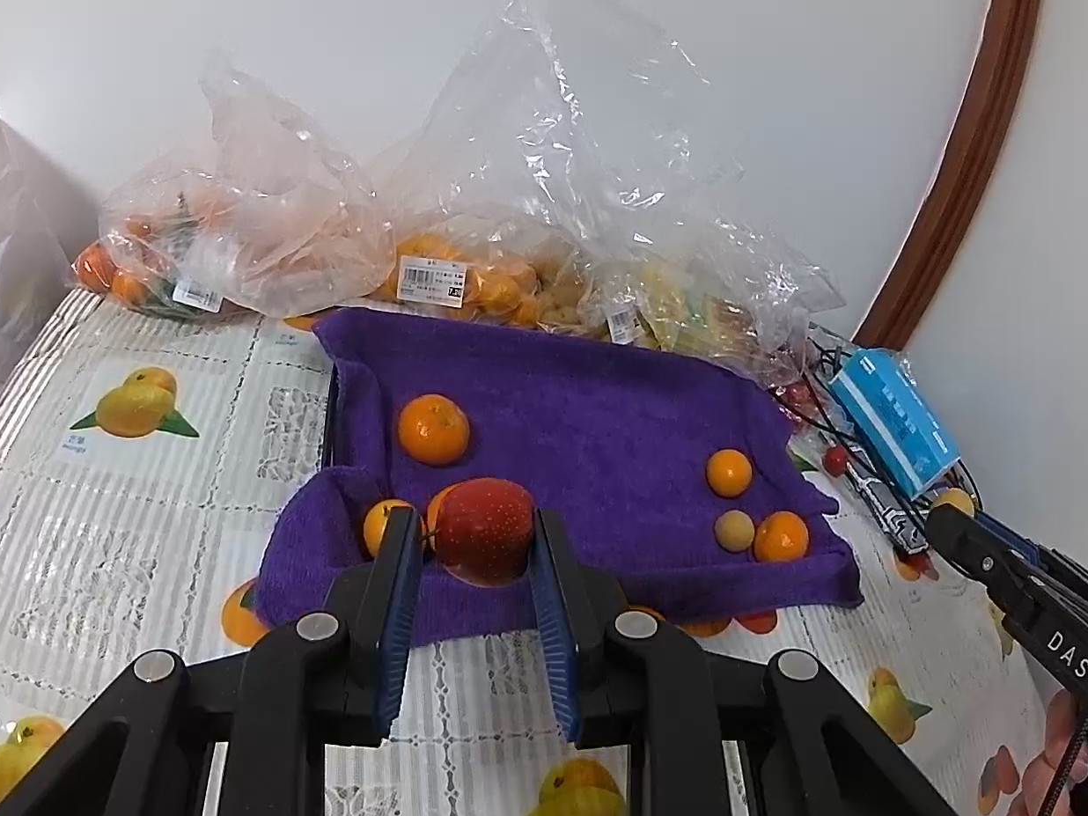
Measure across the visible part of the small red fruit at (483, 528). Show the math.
Real size ~ 2.4 cm
Edge pixels: (475, 584), (491, 478)
Apparent size = sqrt((491 - 475)**2 + (584 - 478)**2) = 107 px
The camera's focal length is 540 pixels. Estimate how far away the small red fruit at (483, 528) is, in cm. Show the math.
Distance from the camera = focal length * real size / apparent size = 540 * 2.4 / 107 = 12.1 cm
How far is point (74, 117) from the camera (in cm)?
38.7
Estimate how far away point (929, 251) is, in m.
0.538
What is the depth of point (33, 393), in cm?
27.8
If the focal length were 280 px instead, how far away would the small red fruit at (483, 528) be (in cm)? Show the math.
Distance from the camera = focal length * real size / apparent size = 280 * 2.4 / 107 = 6.3 cm
